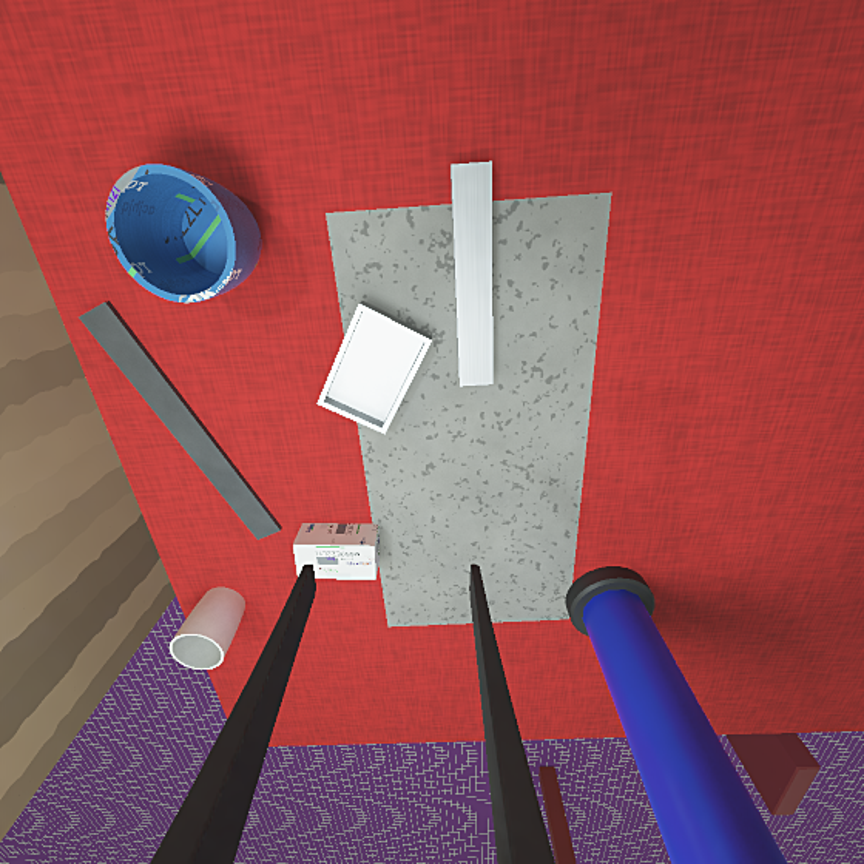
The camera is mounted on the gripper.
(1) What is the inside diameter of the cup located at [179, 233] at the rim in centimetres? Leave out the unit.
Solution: 6.7
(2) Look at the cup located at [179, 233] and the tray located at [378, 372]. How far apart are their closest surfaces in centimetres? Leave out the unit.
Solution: 7.7
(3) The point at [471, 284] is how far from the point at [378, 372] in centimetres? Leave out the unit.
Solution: 10.4
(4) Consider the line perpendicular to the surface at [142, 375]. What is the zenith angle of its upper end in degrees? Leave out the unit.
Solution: 0
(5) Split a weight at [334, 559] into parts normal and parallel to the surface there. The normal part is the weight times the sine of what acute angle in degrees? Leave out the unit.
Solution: 90
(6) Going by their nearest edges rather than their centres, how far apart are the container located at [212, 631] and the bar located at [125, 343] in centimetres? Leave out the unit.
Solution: 8.3
